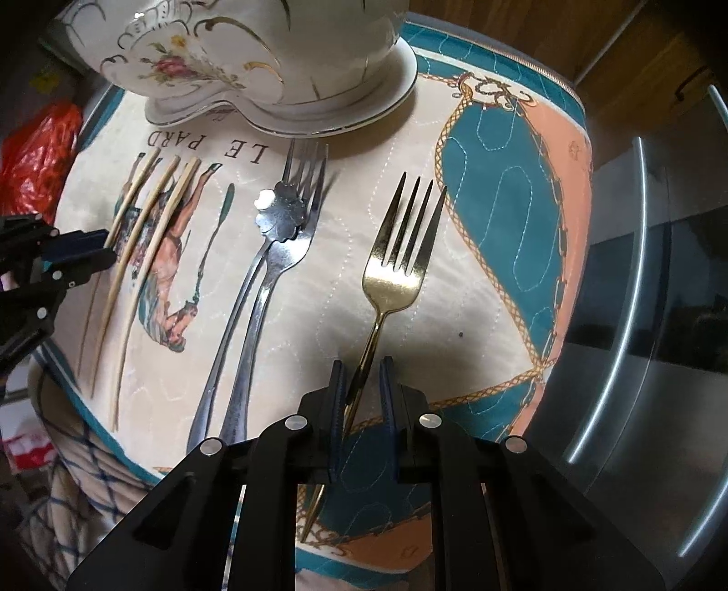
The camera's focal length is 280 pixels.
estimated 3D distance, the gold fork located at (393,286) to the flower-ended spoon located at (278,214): 6.6 centimeters
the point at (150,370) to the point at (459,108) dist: 23.9 centimeters
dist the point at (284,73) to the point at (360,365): 12.6 centimeters
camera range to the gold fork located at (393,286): 12.7 centimeters
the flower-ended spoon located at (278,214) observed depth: 13.0 centimeters
